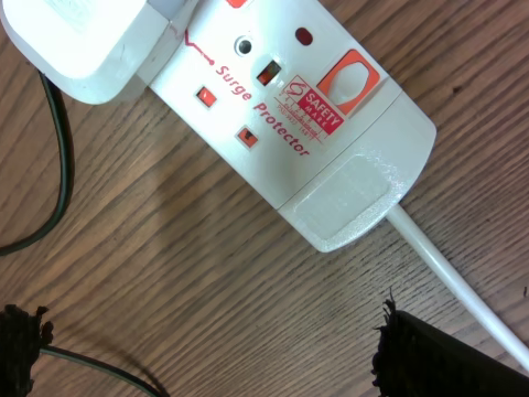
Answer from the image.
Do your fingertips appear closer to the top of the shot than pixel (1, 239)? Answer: No.
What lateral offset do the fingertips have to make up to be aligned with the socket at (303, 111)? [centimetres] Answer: Close to 3.4 centimetres to the right.
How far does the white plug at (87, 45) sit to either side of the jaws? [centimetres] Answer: Roughly 3.7 centimetres to the left for the white plug at (87, 45).
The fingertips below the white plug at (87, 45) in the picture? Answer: Yes.
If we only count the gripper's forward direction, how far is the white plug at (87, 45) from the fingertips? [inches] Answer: Approx. 1.6 inches.
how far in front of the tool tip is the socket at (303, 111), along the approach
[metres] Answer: It's 0.061 metres.
